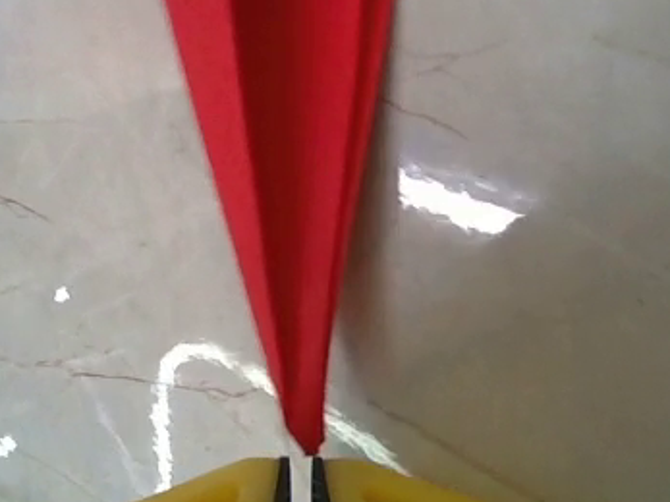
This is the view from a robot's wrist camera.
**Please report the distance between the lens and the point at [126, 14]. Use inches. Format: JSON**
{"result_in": 4.0}

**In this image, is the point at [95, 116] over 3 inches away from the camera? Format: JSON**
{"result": true}

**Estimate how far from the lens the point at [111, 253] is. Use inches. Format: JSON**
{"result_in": 4.8}

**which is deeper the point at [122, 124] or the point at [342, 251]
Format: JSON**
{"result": "point at [122, 124]"}

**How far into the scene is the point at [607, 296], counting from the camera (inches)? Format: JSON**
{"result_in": 2.9}

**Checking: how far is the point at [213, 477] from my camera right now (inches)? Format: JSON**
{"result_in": 3.3}

